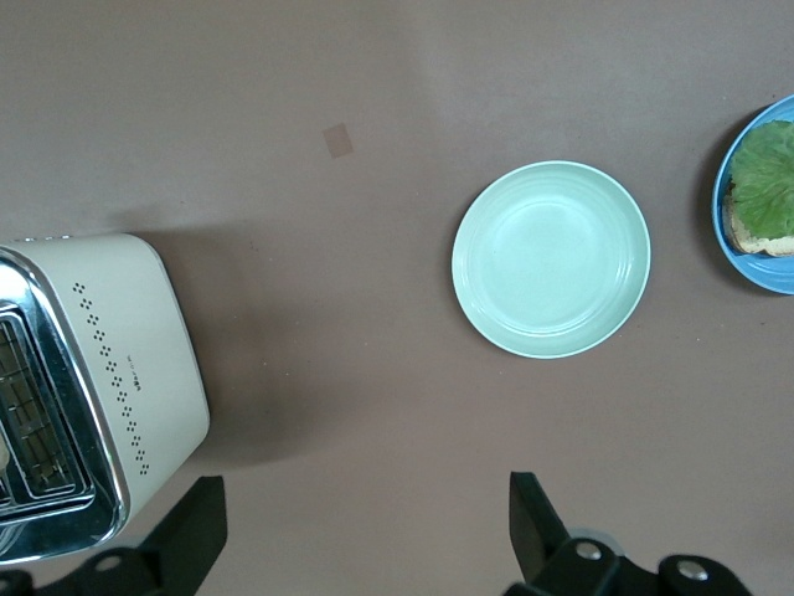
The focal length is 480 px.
1. Along the line the hand is pointing, how far ahead of the fingertips does the mint-green plate near x=552, y=248 lie? I need it in millimeters.
342
2. how far from the toaster near x=103, y=402 are the gripper tips right now
I need it in millimeters.
300
3. Which side would I find the mint-green plate near x=552, y=248 on relative to my fingers, left or right?
right
4. To point my fingers straight at the mint-green plate near x=552, y=248, up or down in my image?
up
